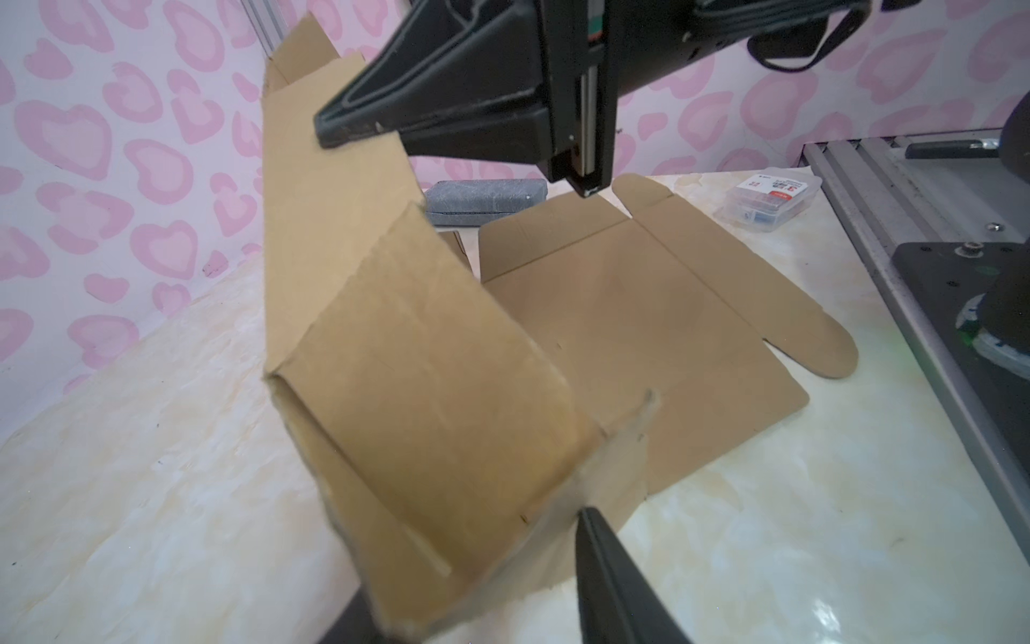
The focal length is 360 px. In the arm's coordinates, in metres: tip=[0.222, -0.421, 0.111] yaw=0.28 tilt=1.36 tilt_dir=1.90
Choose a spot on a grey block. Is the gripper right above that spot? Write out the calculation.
Grey block: at (495, 195)
Spot straight below the gripper: (547, 639)
Offset right in the picture ≈ -0.016 m
Offset up in the picture ≈ 0.380 m
Picture right, in the arm's axes = (cos(yaw), sin(yaw)) = (cos(0.28), sin(0.28)) = (0.961, 0.276)
Picture up, in the arm's axes = (-sin(yaw), cos(yaw)) = (-0.276, 0.961)
Move = offset right · picture right + offset up · picture up = -0.016 · (0.961, 0.276) + 0.380 · (-0.276, 0.961) = (-0.120, 0.361) m
Target = tip + move = (0.222, -0.421) + (-0.120, 0.361) = (0.102, -0.060) m
Distance to move = √((-0.120)² + 0.361²) = 0.380 m
Lined up (within 0.02 m)? 0.380 ≥ 0.02, so no
